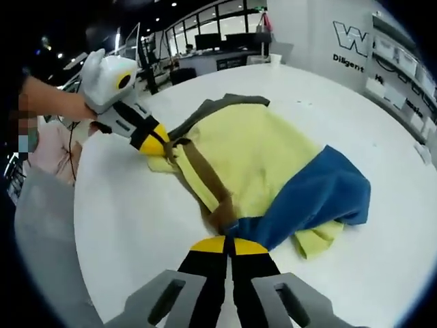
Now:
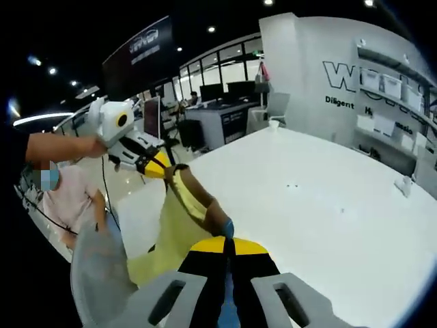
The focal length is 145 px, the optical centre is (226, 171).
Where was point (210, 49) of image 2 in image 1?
[208, 3]
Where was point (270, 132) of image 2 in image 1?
[271, 66]
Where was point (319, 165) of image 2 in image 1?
[334, 96]
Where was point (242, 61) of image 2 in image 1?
[242, 16]
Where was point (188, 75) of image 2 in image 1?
[183, 31]
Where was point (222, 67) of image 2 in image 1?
[221, 23]
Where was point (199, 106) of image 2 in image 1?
[194, 54]
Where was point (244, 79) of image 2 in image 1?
[244, 31]
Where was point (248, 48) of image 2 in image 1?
[251, 4]
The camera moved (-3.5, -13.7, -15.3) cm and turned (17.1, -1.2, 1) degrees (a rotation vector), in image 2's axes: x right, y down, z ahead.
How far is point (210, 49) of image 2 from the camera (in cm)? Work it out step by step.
Match in image 1: (208, 3)
Lens distortion: too large to triangulate
Estimated depth ~ 336.8 cm
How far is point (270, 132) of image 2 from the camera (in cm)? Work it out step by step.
Match in image 1: (271, 66)
Lens distortion: too large to triangulate
Estimated depth ~ 99.0 cm
